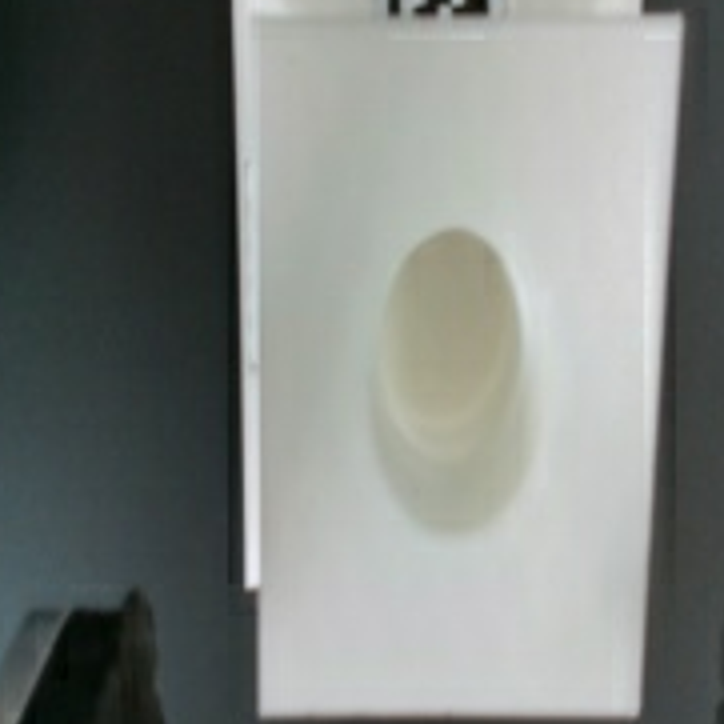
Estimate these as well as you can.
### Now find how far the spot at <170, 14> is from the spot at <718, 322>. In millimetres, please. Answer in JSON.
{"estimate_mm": 135}

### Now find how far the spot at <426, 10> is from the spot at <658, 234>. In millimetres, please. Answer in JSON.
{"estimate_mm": 62}

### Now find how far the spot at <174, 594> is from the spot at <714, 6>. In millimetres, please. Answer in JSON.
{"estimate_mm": 152}

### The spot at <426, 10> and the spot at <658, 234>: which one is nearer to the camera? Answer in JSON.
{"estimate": "spot at <658, 234>"}

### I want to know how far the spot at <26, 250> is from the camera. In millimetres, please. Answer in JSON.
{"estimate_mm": 154}

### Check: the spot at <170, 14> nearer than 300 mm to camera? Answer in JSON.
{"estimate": true}

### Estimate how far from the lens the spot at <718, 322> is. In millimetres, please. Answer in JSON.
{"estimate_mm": 149}

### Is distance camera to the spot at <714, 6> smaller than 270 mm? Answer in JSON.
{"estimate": true}

